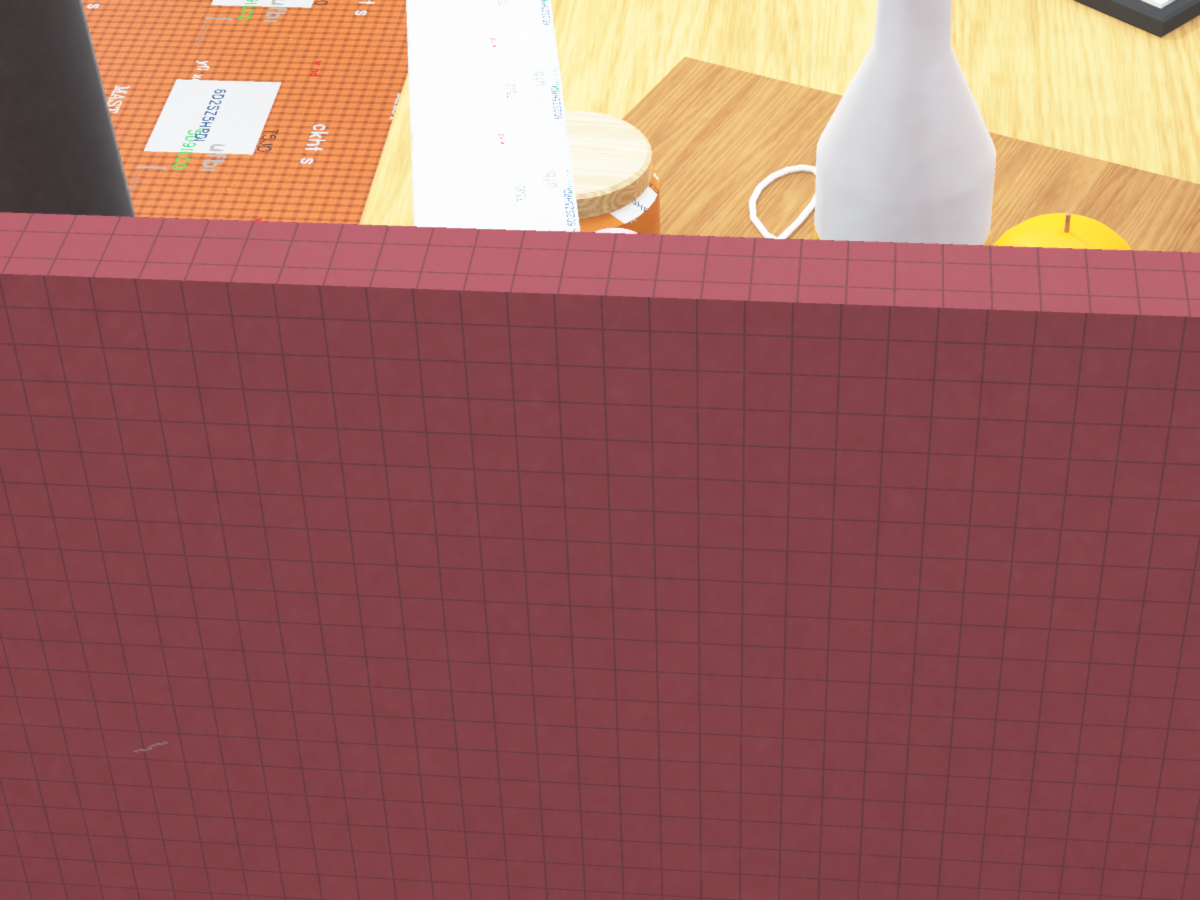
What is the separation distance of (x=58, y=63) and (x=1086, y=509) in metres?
0.406

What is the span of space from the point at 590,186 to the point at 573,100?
27.2 centimetres

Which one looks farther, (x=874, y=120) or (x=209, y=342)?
(x=874, y=120)

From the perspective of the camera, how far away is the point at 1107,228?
3.932 feet

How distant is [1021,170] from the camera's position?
1369 millimetres

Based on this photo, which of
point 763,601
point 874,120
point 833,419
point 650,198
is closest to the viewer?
point 833,419

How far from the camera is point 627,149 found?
1208 mm

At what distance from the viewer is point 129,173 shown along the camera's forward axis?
2.582 metres

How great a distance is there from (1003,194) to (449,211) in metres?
0.586

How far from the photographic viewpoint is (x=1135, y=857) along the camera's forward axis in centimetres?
51.7

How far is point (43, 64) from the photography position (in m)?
0.742

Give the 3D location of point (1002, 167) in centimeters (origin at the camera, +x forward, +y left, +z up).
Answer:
(137.2, -22.5, 15.8)

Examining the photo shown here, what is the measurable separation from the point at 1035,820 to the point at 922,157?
21.06 inches

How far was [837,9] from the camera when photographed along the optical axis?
151.7 centimetres

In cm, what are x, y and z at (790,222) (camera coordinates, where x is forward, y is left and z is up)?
(133.6, -10.4, 12.4)

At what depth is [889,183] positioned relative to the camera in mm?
1013

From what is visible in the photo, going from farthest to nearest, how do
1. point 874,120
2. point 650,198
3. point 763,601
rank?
point 650,198, point 874,120, point 763,601

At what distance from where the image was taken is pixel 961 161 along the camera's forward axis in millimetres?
1015

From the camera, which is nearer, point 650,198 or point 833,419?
point 833,419

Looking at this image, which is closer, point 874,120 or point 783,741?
point 783,741

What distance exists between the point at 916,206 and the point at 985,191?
0.117ft

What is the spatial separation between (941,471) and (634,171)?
750 millimetres

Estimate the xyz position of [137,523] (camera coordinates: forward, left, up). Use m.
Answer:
(0.487, 0.092, -0.015)
